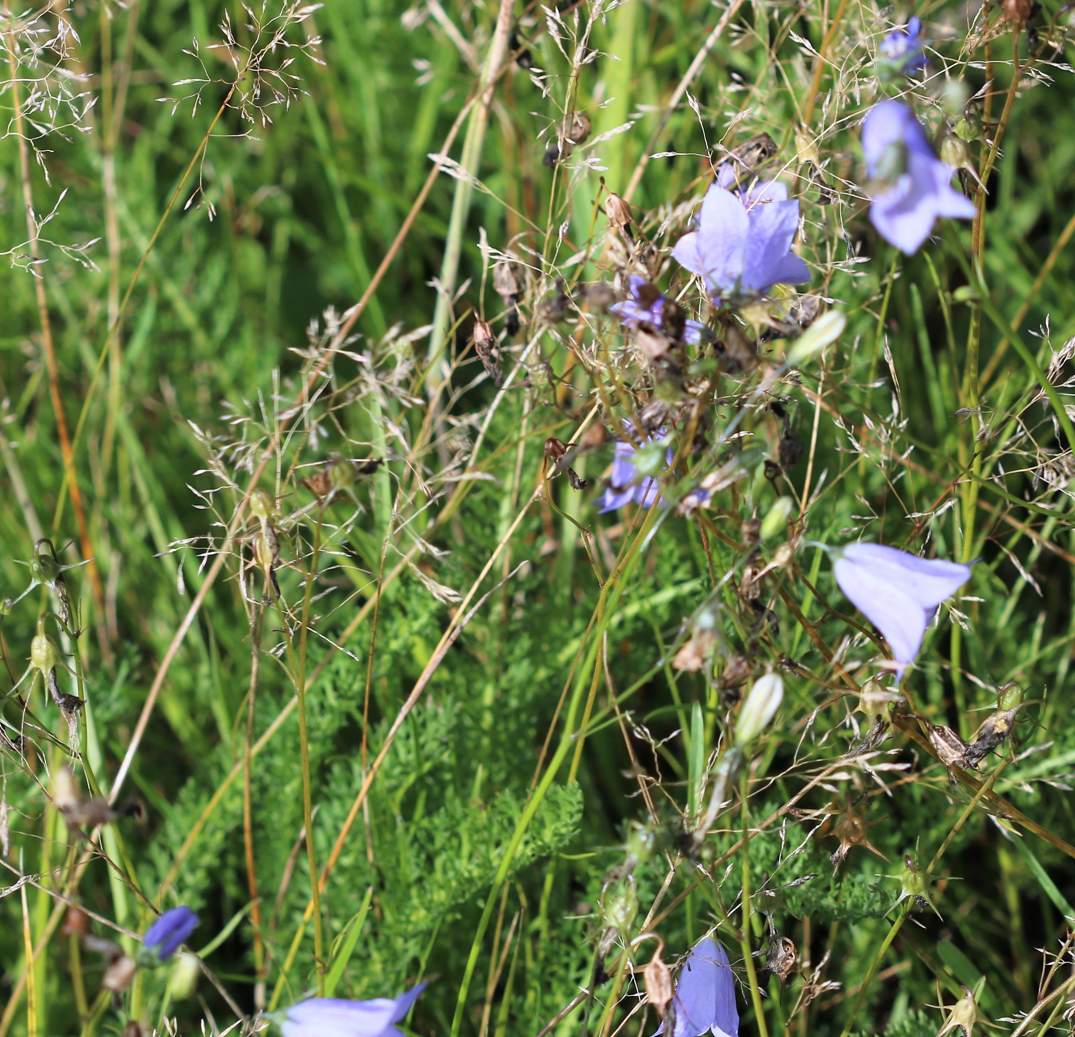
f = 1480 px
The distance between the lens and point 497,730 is 13.1 in.
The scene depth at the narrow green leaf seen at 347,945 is 10.7 in.
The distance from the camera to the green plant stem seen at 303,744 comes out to 9.8 in.
